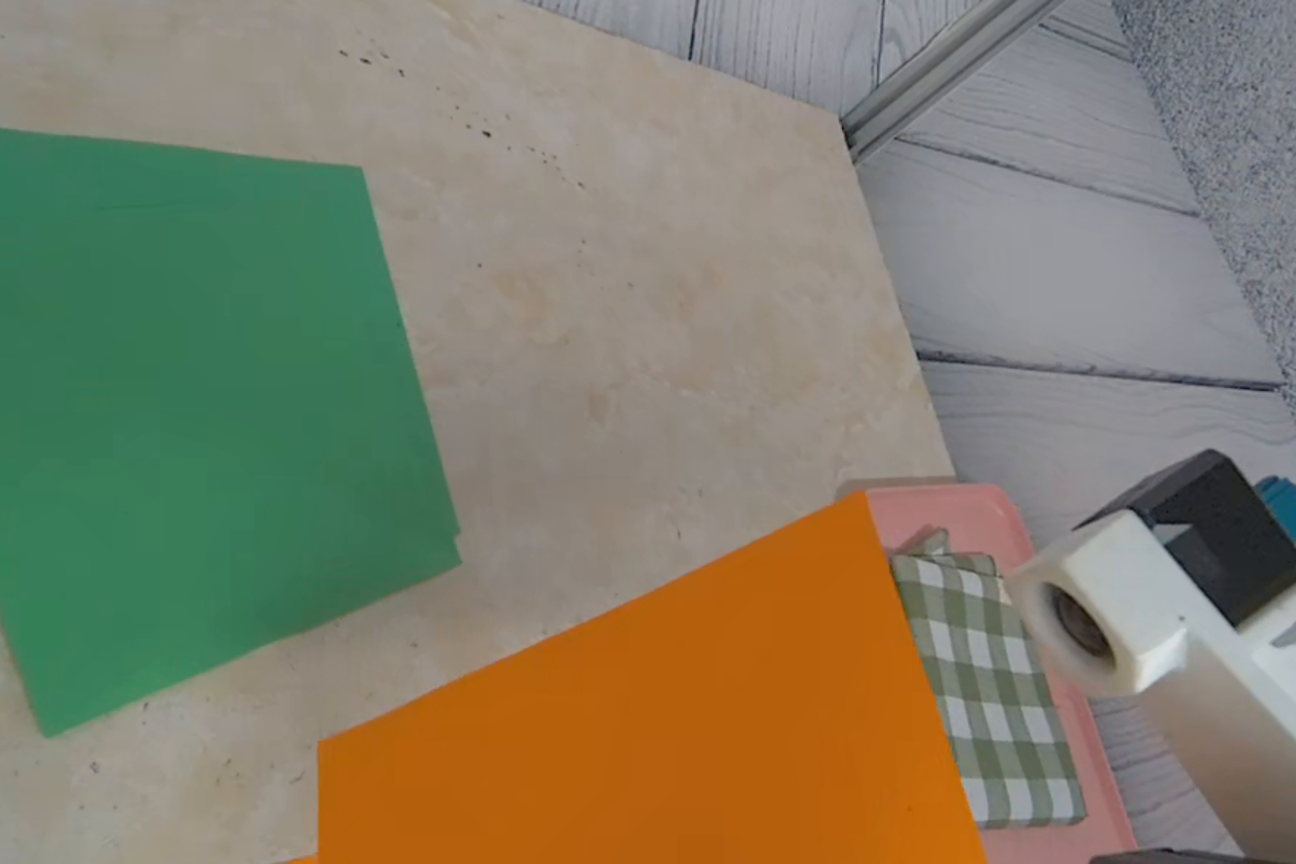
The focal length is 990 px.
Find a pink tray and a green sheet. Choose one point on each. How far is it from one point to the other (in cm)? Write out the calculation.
Pink tray: at (913, 506), depth ≈ 69.8 cm
Green sheet: at (149, 335), depth ≈ 41.4 cm
Offset in the image plane ≈ 43.0 cm
Depth offset = 69.8 − 41.4 = 28.4 cm
Total distance = √(offset in the image plane² + depth offset²) = √(43.0² + 28.4²) = 51.5 cm
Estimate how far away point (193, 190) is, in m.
0.452
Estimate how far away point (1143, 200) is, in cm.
71.5
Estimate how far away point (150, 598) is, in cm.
37.8
